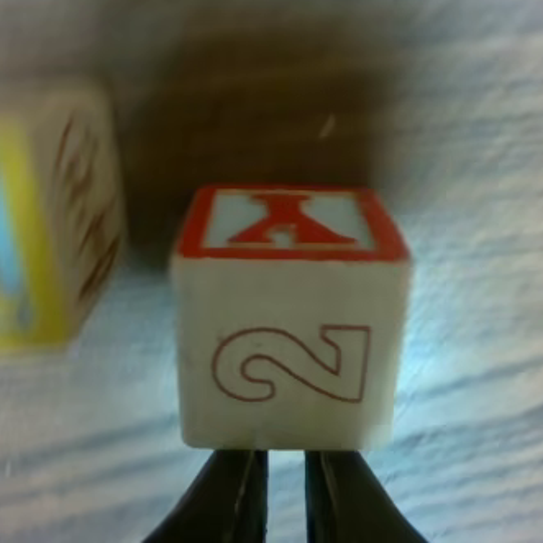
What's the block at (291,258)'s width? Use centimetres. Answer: I'd say 2.9 cm.
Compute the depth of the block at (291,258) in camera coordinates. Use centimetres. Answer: It's 6.6 cm away.
